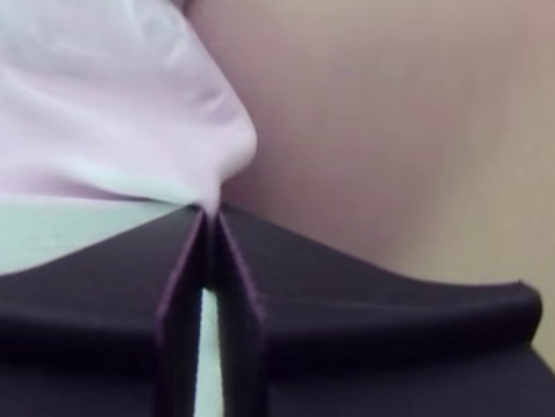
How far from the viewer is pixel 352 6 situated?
0.258 m

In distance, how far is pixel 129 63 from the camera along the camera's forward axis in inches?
10.35

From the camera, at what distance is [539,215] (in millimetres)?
227

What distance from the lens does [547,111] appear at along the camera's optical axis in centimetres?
22.9

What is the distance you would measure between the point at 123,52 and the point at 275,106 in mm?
101

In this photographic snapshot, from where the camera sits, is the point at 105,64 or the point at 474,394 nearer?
the point at 474,394

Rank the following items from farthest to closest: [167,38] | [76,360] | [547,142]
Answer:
[167,38] → [547,142] → [76,360]

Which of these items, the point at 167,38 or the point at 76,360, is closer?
the point at 76,360

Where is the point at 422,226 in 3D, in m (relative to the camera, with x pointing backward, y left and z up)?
(-0.241, -0.076, -0.012)

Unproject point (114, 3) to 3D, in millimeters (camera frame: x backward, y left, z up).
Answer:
(-269, 105, 131)

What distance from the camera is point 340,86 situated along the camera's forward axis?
0.256 meters

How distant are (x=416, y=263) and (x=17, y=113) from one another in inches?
10.40

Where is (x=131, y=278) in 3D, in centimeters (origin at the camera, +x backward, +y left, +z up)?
(-5.8, 1.8, -0.9)

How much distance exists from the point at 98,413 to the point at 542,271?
9.66 inches

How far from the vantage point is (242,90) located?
26.8cm

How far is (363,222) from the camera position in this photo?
24.8 centimetres

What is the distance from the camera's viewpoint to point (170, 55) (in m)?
0.257

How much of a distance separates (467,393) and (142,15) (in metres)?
0.277

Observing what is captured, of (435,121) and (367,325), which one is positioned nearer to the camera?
(367,325)

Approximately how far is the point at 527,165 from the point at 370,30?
0.393ft

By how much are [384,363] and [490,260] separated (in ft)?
0.699

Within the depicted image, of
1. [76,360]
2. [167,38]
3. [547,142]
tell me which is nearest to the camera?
[76,360]

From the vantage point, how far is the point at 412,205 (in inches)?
9.56
